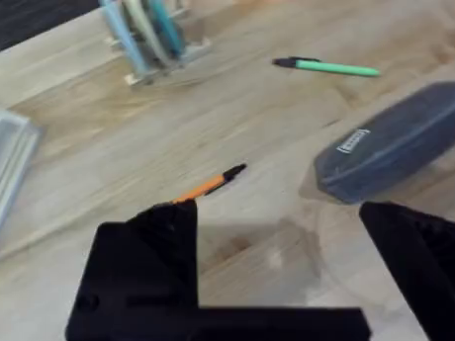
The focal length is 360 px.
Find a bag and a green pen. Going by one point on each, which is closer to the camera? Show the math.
Bag: at (409, 139), depth ≈ 37.9 cm
Green pen: at (329, 67), depth ≈ 49.7 cm
Compare the depths: 37.9 < 49.7
Closer to the camera: bag
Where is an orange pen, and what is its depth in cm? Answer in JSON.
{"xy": [211, 185], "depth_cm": 46.4}
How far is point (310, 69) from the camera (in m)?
0.501
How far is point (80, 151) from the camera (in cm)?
48.3
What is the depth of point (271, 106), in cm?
49.3
